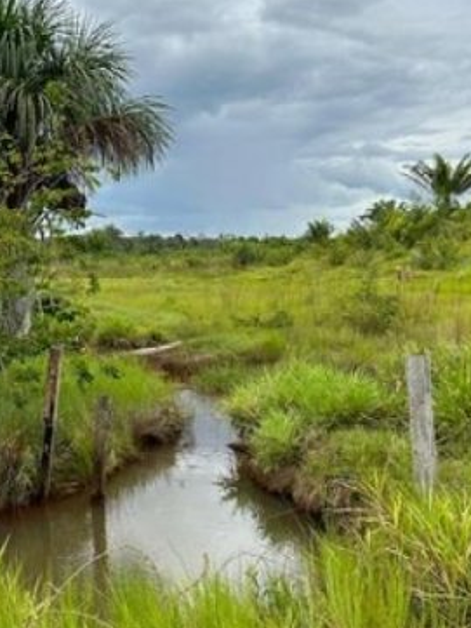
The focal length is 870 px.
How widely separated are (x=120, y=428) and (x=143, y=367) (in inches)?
132

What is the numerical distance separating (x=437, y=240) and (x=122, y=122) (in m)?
17.3

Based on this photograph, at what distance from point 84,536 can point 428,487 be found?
3558mm

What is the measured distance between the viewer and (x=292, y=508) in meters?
7.65

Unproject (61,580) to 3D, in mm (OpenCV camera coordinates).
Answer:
(-1232, 1887, 6033)

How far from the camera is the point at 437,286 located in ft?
60.4

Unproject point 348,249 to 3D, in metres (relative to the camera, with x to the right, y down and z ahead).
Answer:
(3.85, -2.19, 30.13)

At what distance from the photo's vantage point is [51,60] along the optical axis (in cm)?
1176

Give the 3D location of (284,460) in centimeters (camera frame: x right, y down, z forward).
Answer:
(46, 138, 819)

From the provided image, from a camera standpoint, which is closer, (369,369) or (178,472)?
(178,472)

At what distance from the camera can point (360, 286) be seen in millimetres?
15458

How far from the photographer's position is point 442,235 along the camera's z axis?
96.2 feet

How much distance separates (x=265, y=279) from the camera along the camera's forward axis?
2612 centimetres

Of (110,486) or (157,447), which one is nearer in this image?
(110,486)

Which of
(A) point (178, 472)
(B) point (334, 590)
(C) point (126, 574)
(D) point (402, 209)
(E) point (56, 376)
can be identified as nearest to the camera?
(B) point (334, 590)

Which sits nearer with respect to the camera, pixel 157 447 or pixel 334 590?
pixel 334 590

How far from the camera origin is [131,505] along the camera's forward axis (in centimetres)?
791

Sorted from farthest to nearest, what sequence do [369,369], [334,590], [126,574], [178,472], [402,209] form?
[402,209]
[369,369]
[178,472]
[126,574]
[334,590]

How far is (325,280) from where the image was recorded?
2115 cm

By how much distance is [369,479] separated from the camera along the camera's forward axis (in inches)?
256

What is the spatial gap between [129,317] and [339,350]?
699cm

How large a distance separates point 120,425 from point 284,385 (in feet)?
6.01

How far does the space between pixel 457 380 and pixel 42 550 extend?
3952 mm
